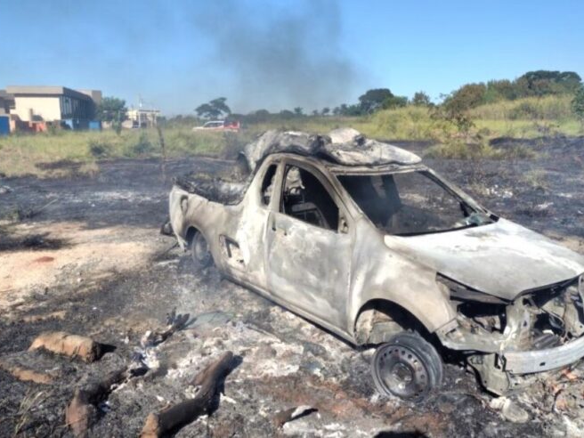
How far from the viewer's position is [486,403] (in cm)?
354

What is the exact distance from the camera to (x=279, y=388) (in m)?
3.79

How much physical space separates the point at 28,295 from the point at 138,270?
4.23 feet

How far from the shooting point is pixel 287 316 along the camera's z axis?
507cm

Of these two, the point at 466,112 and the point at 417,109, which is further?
the point at 417,109

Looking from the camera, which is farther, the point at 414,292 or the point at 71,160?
the point at 71,160

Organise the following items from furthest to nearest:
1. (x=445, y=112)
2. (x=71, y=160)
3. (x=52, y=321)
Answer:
(x=71, y=160) → (x=445, y=112) → (x=52, y=321)

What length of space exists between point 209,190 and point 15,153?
17432 millimetres

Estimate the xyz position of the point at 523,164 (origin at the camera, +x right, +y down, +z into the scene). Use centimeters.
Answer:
(781, -185, 1696)

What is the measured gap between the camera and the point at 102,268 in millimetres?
6622

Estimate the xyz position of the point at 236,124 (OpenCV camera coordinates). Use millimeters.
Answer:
(-2369, -4041, 21493)

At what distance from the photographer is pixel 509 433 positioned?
327 centimetres

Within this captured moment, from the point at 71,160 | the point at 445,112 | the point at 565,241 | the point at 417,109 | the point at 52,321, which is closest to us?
the point at 52,321

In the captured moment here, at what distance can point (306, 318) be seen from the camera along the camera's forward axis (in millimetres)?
4354

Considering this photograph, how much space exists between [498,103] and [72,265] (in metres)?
28.3

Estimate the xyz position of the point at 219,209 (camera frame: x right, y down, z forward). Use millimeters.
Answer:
(-775, -100, 5395)

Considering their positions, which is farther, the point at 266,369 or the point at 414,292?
the point at 266,369

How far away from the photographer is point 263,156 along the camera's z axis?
499 centimetres

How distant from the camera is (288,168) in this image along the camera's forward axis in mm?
4688

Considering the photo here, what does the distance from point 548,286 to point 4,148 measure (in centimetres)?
2268

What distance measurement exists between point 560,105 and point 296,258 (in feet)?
81.3

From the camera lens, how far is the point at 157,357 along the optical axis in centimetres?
424

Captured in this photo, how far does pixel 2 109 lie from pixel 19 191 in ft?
125
